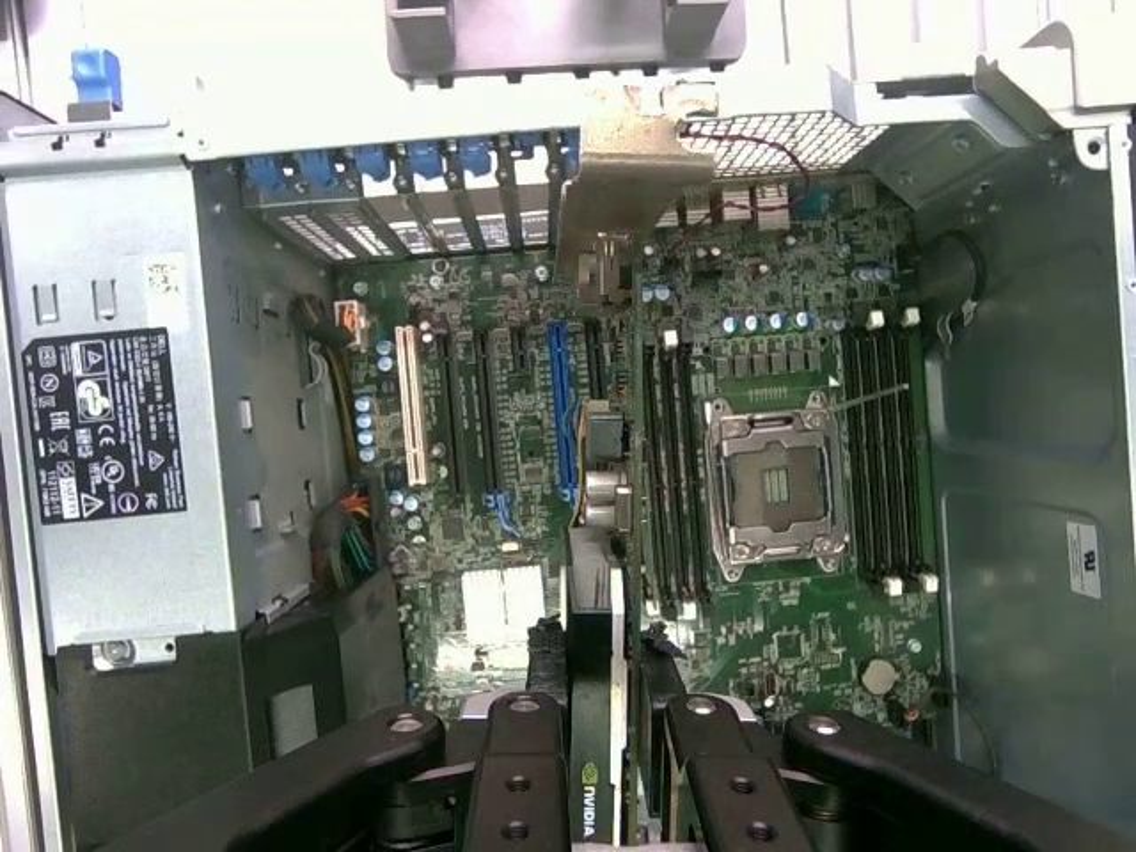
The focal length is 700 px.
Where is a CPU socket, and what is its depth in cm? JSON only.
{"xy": [774, 478], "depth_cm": 39.2}
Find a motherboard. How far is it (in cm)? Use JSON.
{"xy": [751, 377], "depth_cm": 39.2}
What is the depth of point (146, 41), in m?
0.40
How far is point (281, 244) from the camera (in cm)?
31.7
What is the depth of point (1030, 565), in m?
0.32
